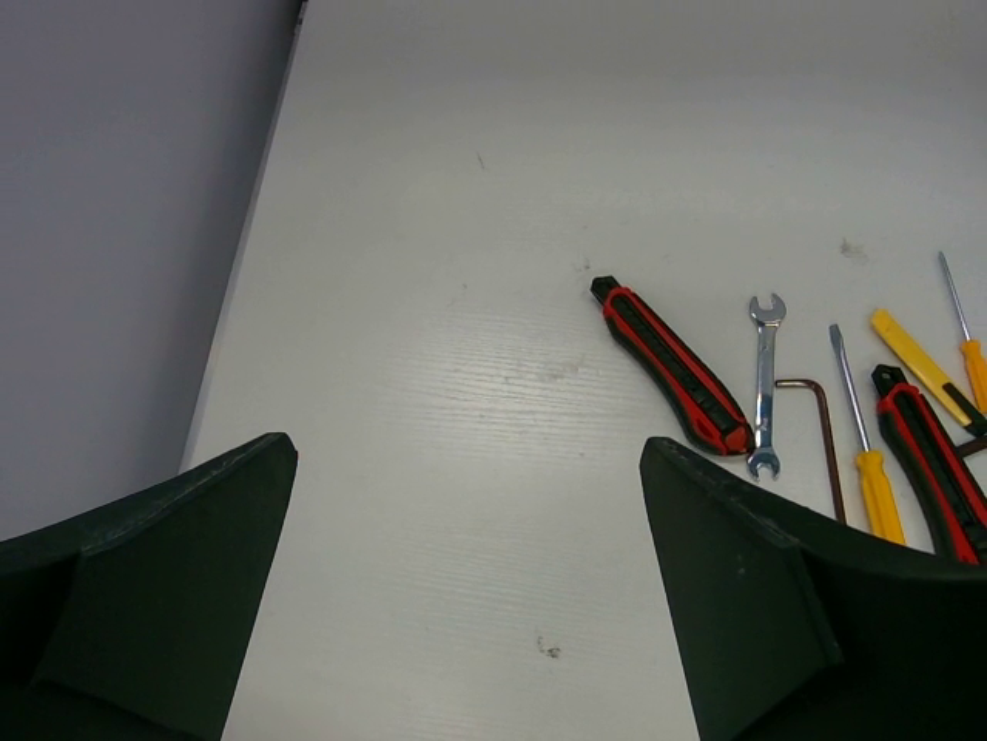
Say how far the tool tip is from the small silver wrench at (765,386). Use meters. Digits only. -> 0.334
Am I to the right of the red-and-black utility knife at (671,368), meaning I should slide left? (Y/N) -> N
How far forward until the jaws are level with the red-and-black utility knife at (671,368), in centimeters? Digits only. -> 18.7
